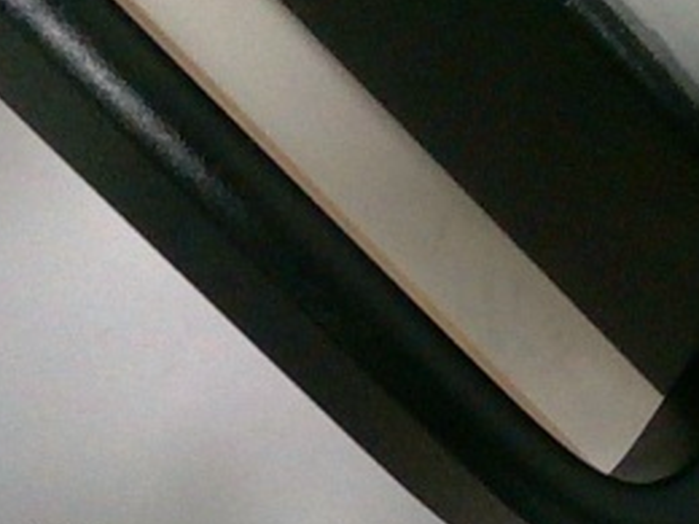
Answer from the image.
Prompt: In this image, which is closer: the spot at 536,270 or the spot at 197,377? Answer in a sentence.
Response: Of the spot at 197,377 and the spot at 536,270, the one nearer the lens is the spot at 536,270.

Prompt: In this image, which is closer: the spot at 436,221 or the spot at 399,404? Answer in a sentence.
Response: Of the spot at 399,404 and the spot at 436,221, the one nearer the lens is the spot at 399,404.

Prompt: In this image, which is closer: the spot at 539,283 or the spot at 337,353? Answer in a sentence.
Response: Of the spot at 337,353 and the spot at 539,283, the one nearer the lens is the spot at 337,353.

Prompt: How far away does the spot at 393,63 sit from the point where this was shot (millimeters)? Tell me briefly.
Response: The scene depth at the spot at 393,63 is 94 mm.

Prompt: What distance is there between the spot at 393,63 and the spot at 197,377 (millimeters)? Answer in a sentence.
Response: The distance separating the spot at 393,63 and the spot at 197,377 is roughly 190 mm.

